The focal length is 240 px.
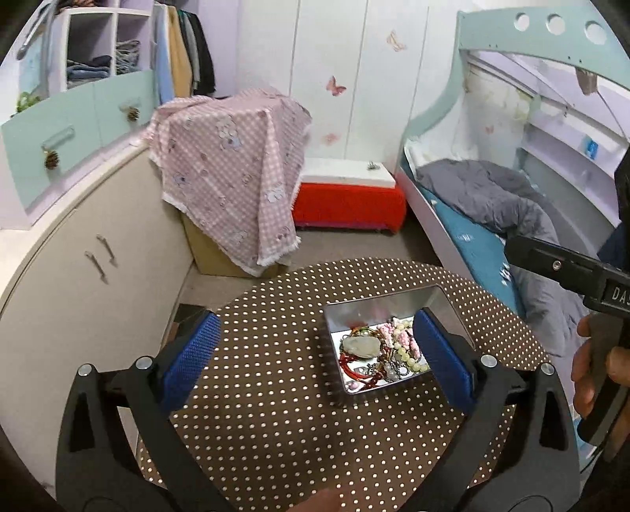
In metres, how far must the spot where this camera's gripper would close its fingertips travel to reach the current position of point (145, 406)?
0.10

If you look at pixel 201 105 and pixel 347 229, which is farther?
pixel 347 229

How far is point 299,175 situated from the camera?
1.31m

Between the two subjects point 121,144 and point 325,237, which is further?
point 325,237

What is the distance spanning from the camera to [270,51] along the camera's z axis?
3.556 ft

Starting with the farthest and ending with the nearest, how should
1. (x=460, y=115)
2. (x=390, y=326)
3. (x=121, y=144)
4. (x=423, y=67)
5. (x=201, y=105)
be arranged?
(x=460, y=115)
(x=423, y=67)
(x=201, y=105)
(x=121, y=144)
(x=390, y=326)

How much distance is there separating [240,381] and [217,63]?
151.8 cm

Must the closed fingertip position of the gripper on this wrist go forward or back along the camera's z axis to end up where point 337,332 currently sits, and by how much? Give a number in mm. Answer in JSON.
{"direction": "forward", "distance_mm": 146}

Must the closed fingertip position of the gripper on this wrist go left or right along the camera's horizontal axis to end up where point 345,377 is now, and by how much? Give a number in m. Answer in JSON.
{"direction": "right", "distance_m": 0.032}

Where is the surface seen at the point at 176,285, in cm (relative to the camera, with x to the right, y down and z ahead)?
(-65.8, 19.5, 100.7)

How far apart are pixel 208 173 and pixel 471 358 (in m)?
0.95

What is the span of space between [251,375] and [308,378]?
62 millimetres

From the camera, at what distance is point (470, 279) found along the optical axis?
2.644 feet

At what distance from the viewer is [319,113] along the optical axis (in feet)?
4.50

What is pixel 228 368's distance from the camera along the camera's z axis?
0.759 feet

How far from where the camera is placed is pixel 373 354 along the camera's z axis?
0.25 metres

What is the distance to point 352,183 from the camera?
53.76 inches

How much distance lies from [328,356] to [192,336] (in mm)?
200

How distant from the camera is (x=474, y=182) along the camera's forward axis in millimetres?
1156

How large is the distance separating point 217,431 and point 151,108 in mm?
1097

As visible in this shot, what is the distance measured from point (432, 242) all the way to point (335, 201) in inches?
23.26

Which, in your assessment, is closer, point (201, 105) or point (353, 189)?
point (201, 105)

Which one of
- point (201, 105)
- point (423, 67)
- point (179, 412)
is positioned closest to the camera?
point (179, 412)

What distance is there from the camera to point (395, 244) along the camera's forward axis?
1.52m

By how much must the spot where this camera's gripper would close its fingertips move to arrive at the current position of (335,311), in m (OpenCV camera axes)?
(0.020, 0.034, 0.112)

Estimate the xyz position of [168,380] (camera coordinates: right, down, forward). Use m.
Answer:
(-0.050, 0.046, 0.061)

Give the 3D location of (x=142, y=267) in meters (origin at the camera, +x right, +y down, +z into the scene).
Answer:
(-0.630, 0.084, 0.720)
